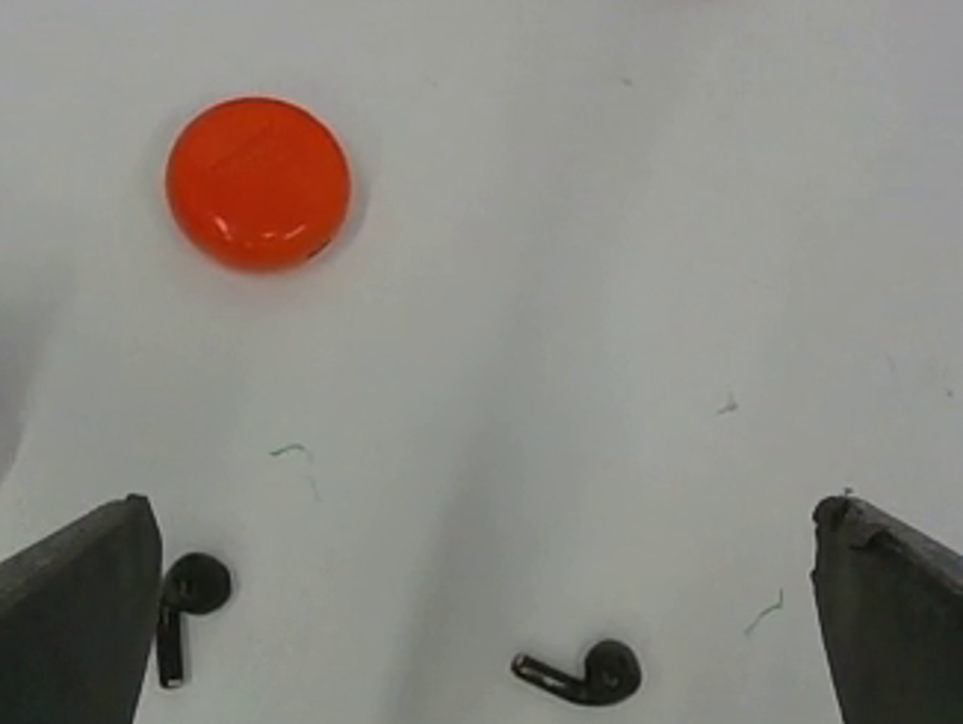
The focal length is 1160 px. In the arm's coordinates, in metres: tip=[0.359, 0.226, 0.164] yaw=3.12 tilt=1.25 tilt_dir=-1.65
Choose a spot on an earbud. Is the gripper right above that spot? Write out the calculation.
Earbud: at (612, 675)
Going straight down, the gripper lands at: (384, 666)
Gap right in the picture: about 0.057 m
Gap up in the picture: about -0.003 m
Picture right, in the arm's axes = (cos(yaw), sin(yaw)) = (cos(3.12), sin(3.12)) = (-1.000, 0.022)
Picture up, in the arm's axes = (-sin(yaw), cos(yaw)) = (-0.022, -1.000)
Move = gap right * picture right + gap up * picture up = 0.057 * (-1.000, 0.022) + (-0.003) * (-0.022, -1.000) = (-0.057, 0.004) m
Goal = tip + move = (0.359, 0.226) + (-0.057, 0.004) = (0.302, 0.230) m
Distance to move = sqrt((-0.057)^2 + 0.004^2) = 0.057 m
Lined up (within 0.02 m)? 0.057 >= 0.02, so no
